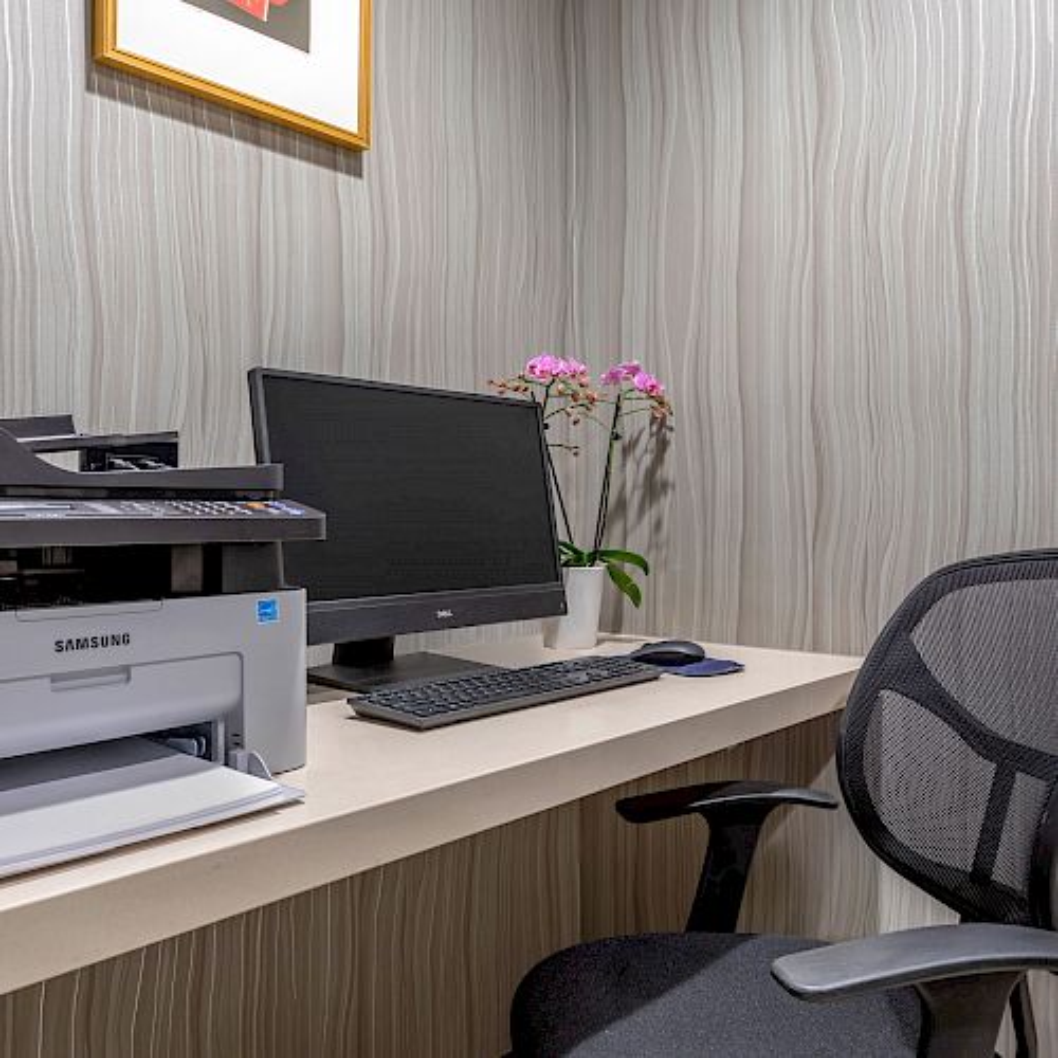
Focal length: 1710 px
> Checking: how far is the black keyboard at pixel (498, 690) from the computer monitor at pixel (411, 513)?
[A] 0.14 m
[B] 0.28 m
B
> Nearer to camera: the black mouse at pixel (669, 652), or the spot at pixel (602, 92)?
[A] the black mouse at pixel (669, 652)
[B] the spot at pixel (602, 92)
A
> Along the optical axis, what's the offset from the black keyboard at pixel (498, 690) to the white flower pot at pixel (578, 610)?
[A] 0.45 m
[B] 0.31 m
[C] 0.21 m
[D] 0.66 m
A
